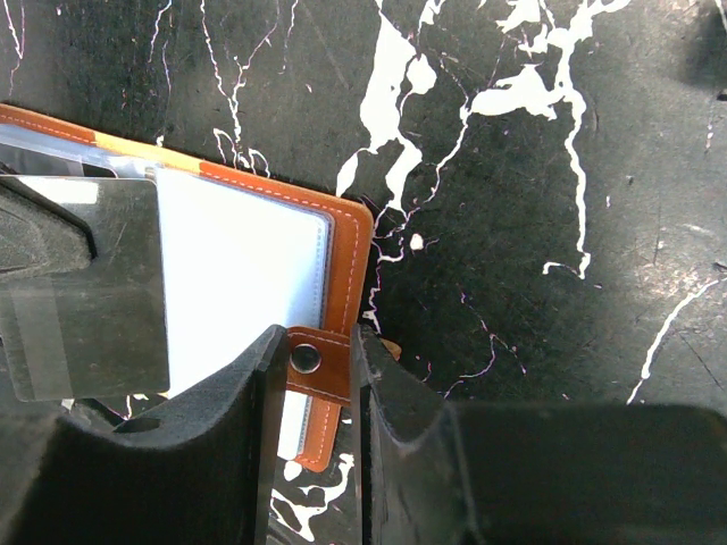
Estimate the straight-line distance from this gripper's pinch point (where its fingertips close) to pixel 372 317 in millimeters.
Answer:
18

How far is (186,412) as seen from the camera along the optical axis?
0.259ft

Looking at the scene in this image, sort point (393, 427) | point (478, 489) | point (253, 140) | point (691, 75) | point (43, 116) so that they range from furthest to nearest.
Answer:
1. point (43, 116)
2. point (253, 140)
3. point (691, 75)
4. point (393, 427)
5. point (478, 489)

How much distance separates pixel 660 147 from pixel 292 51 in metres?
0.09

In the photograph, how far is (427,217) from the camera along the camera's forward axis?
0.14 meters

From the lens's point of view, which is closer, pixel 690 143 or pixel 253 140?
pixel 690 143

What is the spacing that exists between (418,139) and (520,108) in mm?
26

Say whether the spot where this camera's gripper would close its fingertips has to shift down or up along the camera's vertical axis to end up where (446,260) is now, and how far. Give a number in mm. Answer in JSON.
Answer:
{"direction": "up", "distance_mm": 22}

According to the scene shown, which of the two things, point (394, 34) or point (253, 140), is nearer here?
point (394, 34)

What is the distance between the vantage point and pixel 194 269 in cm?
16.0

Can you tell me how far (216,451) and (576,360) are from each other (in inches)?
4.09

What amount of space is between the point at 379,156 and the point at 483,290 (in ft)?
0.15

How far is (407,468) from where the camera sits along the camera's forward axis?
0.151 ft

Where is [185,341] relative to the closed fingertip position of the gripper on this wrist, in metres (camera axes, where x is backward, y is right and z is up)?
(-0.023, -0.049, -0.005)

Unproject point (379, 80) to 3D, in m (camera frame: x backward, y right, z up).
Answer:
(-0.126, 0.004, 0.049)

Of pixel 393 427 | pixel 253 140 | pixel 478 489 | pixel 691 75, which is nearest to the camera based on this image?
pixel 478 489

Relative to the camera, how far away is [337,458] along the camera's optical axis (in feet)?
0.60

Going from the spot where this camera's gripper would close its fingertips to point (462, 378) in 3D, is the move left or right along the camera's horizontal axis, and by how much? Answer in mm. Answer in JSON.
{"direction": "right", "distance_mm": 44}

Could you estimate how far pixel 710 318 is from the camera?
11.9 centimetres

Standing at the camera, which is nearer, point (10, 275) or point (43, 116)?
point (10, 275)

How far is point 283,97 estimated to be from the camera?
0.449ft

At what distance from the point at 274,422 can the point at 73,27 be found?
14.0 cm

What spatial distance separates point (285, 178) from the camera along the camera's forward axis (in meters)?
0.15

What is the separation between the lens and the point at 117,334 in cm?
16.8

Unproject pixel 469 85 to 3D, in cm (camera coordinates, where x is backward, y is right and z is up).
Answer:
(-11.9, 2.5, 4.5)

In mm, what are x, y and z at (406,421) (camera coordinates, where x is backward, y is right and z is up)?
(-75, 6, -23)

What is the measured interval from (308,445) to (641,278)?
0.12 metres
